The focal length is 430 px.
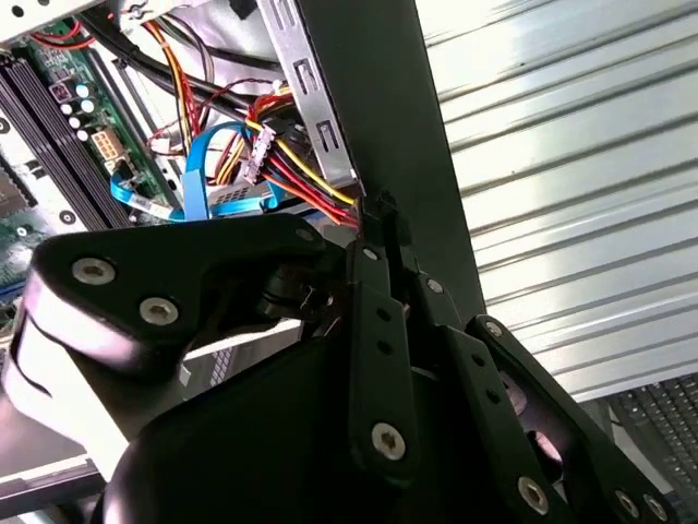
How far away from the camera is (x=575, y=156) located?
0.345 meters

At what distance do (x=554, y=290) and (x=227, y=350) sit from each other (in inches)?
11.98

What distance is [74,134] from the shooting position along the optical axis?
0.295 metres

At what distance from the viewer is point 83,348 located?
0.229 ft

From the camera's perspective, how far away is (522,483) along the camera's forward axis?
0.227ft

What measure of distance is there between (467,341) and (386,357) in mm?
28

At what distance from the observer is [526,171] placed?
351 mm

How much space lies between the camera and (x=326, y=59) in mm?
144

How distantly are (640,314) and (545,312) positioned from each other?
0.098 m

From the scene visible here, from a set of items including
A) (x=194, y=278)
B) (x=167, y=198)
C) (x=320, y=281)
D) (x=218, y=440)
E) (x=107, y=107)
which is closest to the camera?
(x=218, y=440)

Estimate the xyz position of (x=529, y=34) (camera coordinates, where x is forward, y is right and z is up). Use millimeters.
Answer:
(298, 127, 157)

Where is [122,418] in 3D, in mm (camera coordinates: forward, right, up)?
(70, -37, -26)

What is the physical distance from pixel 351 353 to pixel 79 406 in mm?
47

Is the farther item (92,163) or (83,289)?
(92,163)

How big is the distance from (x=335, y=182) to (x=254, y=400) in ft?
0.380

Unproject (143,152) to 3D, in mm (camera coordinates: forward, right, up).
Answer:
(316, -150, 79)

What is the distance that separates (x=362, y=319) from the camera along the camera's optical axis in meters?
0.088

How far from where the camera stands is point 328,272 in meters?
0.116

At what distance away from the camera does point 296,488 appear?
0.198 ft

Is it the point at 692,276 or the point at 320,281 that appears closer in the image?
the point at 320,281

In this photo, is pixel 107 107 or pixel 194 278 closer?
pixel 194 278

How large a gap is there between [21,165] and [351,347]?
1.101 feet

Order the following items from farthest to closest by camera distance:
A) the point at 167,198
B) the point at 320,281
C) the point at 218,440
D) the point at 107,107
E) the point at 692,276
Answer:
the point at 692,276, the point at 167,198, the point at 107,107, the point at 320,281, the point at 218,440
